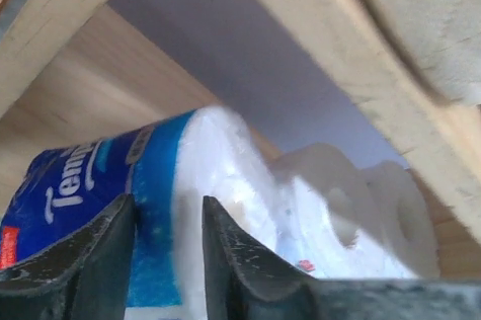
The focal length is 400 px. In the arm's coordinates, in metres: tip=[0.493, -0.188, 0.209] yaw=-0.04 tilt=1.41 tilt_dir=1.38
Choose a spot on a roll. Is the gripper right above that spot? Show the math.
Roll: at (398, 194)
Spot straight below the gripper: (179, 212)
Gap right in the picture ≈ 0.255 m
Gap up in the picture ≈ 0.080 m
Picture right, in the arm's axes = (cos(yaw), sin(yaw)) = (cos(-0.04), sin(-0.04)) = (0.999, -0.040)
Picture up, in the arm's axes = (-sin(yaw), cos(yaw)) = (0.040, 0.999)
Move = gap right × picture right + gap up × picture up = 0.255 × (0.999, -0.040) + 0.080 × (0.040, 0.999) = (0.258, 0.070) m
Goal = tip + move = (0.493, -0.188) + (0.258, 0.070) = (0.751, -0.118) m
Distance to move = √(0.258² + 0.070²) = 0.267 m
Lined up (within 0.02 m)? 0.267 ≥ 0.02, so no
